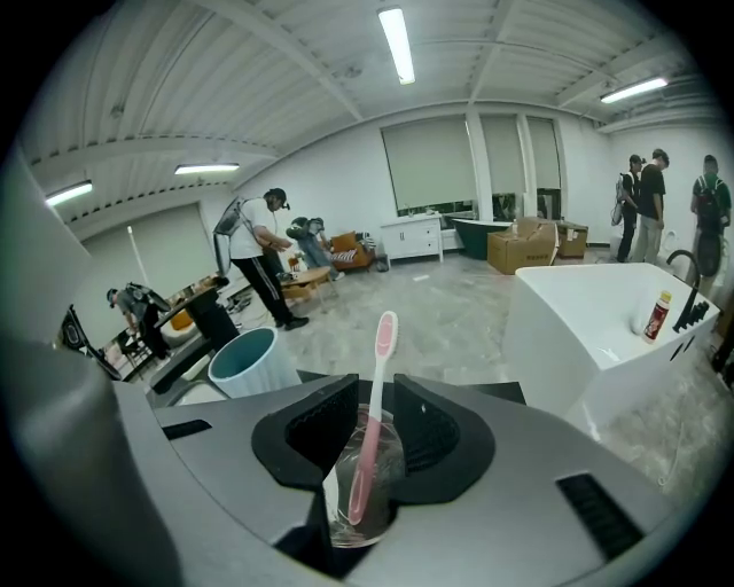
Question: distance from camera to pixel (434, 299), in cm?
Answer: 179.3

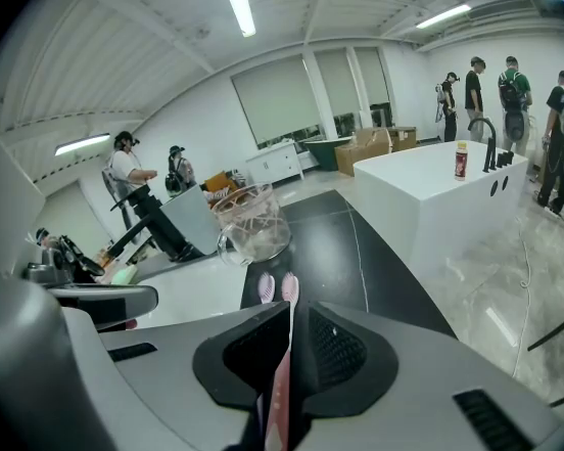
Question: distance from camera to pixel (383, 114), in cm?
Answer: 271.5

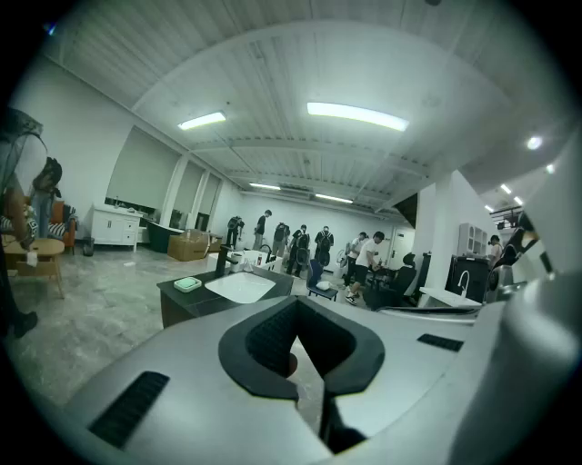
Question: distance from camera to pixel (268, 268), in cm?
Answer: 218.8

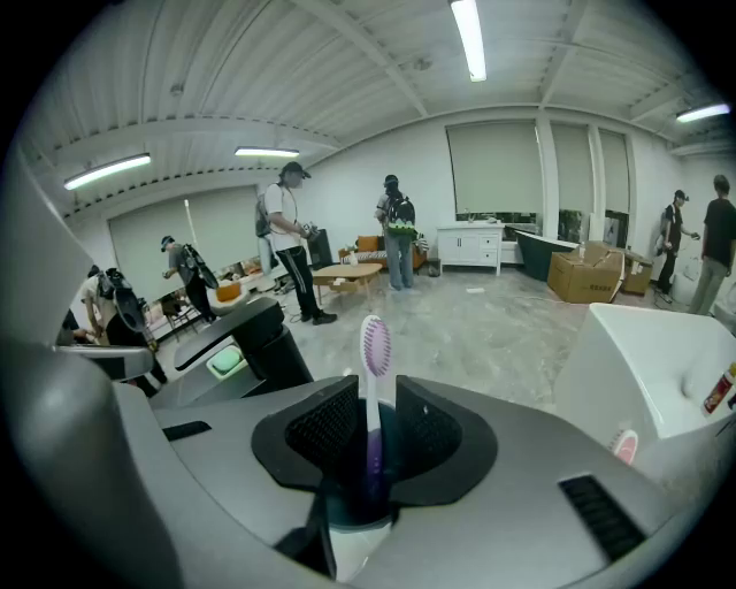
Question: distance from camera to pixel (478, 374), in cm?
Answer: 99.8

